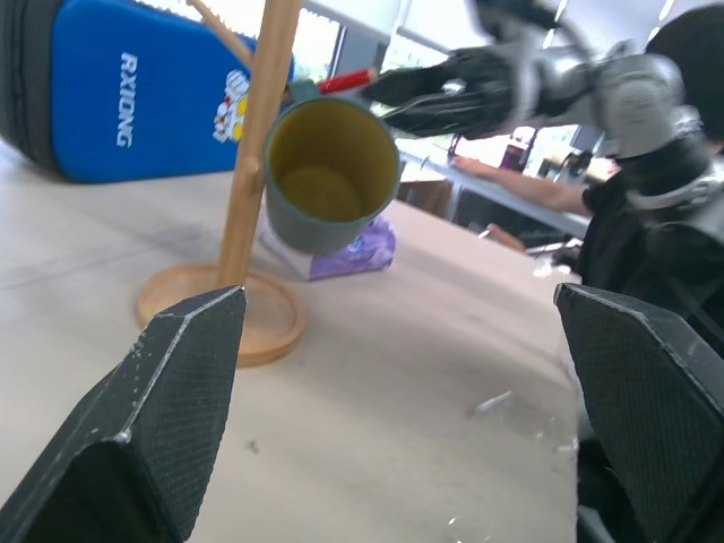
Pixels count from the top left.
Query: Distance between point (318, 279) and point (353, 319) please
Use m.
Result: About 0.069 m.
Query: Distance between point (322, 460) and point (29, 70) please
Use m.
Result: About 0.434 m.
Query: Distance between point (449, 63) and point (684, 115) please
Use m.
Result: About 0.174 m.
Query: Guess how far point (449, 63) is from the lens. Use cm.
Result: About 32.3 cm.
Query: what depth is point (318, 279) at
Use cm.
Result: About 44.1 cm.
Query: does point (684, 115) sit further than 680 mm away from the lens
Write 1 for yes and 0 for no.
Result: 0
